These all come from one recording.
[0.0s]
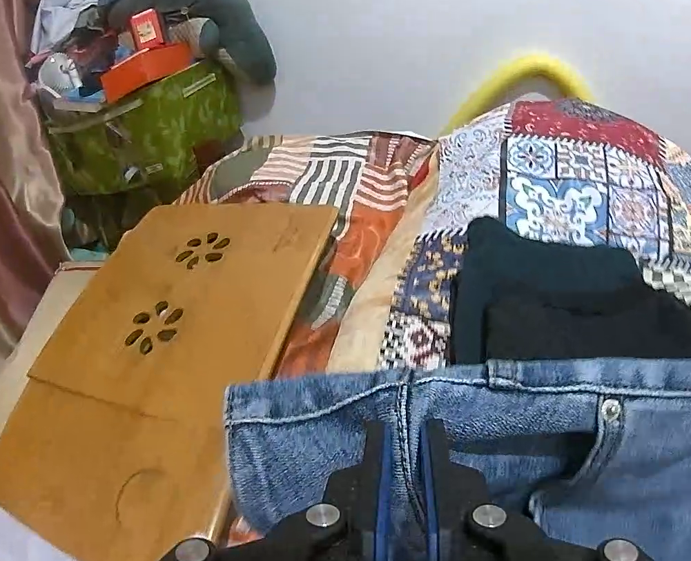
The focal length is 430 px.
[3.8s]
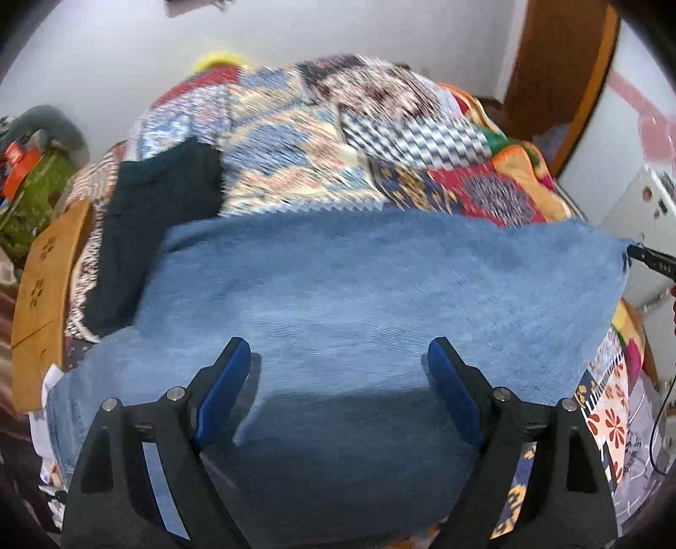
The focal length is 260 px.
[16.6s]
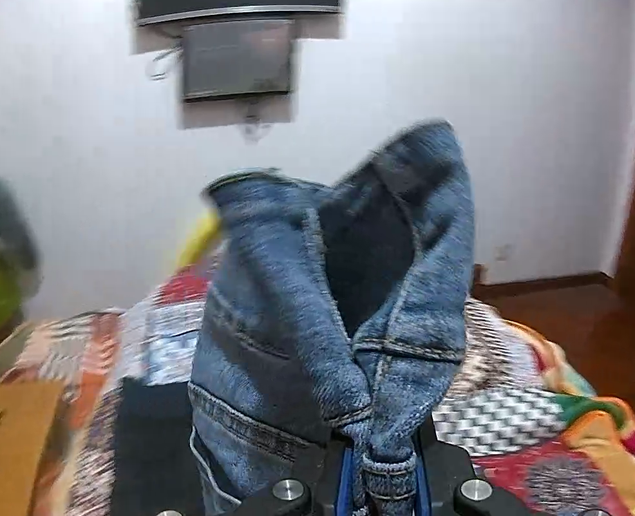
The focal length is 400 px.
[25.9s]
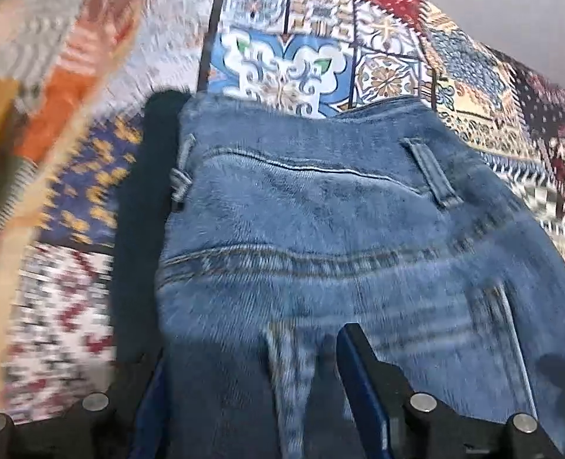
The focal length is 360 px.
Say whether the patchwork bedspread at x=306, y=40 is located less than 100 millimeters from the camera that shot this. No
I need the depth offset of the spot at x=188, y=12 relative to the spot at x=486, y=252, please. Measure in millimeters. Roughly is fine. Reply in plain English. About 149 millimeters further away.
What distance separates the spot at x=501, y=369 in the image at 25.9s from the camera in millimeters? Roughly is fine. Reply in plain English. 119 millimeters from the camera.
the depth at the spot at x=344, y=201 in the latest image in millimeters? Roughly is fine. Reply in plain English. Roughly 157 millimeters from the viewpoint.
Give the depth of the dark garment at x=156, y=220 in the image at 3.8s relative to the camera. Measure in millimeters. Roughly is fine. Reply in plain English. Maybe 239 millimeters.
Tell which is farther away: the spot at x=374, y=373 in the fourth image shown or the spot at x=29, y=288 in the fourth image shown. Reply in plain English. That's the spot at x=29, y=288 in the fourth image shown.
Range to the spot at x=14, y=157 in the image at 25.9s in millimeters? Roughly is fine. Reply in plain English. Somewhere near 338 millimeters.
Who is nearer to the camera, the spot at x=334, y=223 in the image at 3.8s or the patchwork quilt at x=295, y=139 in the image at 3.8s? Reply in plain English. Should be the spot at x=334, y=223 in the image at 3.8s.
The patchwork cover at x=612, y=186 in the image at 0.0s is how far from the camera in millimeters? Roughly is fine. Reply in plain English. Maybe 438 millimeters.
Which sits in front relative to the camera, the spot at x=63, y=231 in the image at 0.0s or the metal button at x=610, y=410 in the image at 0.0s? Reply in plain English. The metal button at x=610, y=410 in the image at 0.0s is nearer the lens.
